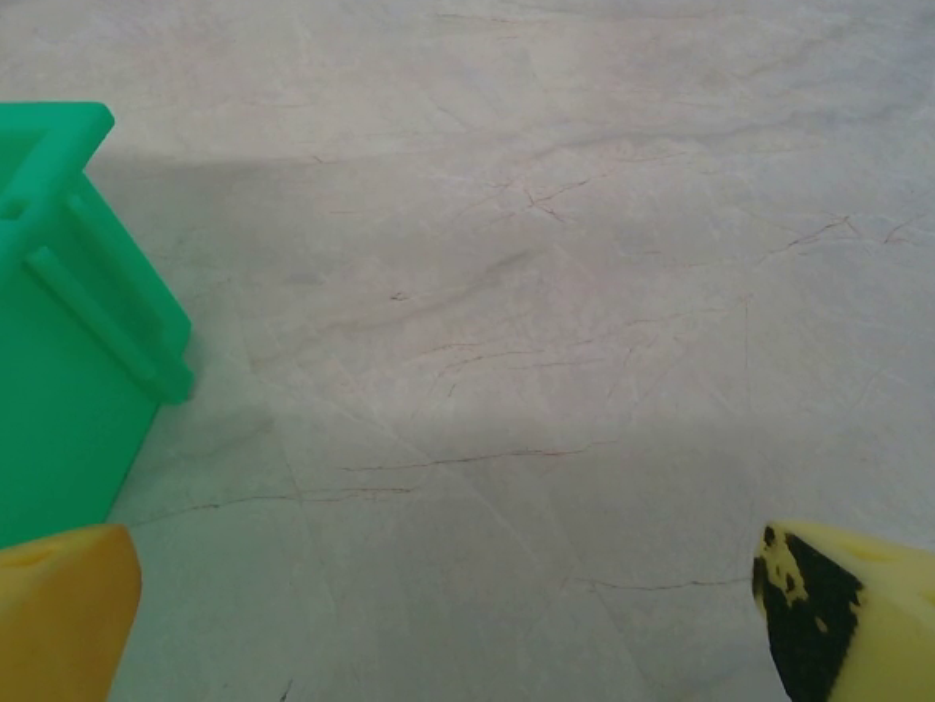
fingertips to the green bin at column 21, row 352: 9.8 cm
